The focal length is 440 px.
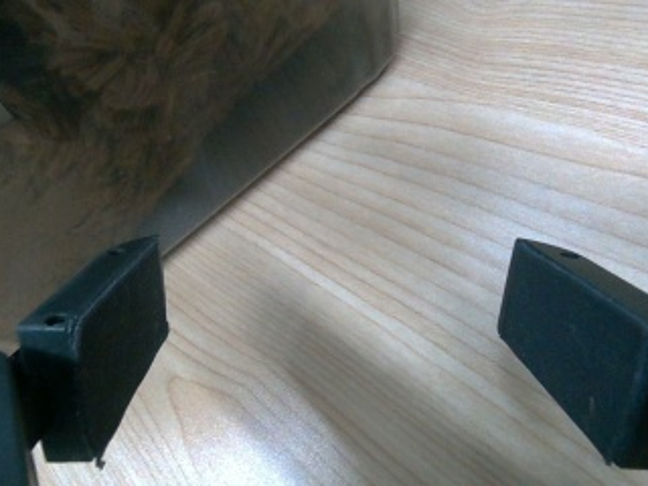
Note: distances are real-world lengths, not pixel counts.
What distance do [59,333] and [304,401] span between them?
2.99 inches

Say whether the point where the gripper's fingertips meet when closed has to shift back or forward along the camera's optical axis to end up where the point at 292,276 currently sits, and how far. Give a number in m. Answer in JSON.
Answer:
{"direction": "forward", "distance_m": 0.027}

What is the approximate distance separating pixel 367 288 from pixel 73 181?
87mm

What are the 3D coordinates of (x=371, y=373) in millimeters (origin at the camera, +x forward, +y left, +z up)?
(119, -12, -35)

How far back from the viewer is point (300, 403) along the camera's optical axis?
12.1cm

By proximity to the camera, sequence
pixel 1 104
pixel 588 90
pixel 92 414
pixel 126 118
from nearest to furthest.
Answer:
pixel 92 414, pixel 1 104, pixel 126 118, pixel 588 90

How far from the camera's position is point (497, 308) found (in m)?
0.117

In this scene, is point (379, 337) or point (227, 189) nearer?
point (379, 337)

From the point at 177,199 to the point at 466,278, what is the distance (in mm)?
92

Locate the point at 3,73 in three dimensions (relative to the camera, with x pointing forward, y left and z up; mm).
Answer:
(88, 68, 36)

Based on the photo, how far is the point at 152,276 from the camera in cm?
8.7

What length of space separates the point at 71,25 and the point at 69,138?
0.090 feet

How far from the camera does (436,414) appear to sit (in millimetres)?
110

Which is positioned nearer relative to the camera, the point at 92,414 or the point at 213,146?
the point at 92,414

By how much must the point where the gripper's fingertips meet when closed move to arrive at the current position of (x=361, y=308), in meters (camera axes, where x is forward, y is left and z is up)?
(0.015, -0.011, -0.012)

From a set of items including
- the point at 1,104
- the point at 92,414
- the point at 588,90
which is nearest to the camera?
the point at 92,414

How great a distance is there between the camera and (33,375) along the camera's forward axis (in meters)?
0.061

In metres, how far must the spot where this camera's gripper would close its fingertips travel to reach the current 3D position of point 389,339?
0.028

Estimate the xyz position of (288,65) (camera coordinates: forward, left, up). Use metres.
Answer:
(0.139, 0.011, 0.056)

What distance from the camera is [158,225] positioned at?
14.4 centimetres

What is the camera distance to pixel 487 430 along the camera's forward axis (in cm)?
10.6

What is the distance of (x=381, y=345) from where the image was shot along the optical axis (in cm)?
12.2

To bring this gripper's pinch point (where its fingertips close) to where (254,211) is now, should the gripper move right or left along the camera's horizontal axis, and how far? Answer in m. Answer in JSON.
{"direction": "left", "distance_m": 0.025}

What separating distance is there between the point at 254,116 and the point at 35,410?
0.106 meters

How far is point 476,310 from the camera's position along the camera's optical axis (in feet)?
0.389

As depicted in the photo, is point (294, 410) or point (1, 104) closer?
point (1, 104)

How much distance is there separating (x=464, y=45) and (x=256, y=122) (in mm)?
80
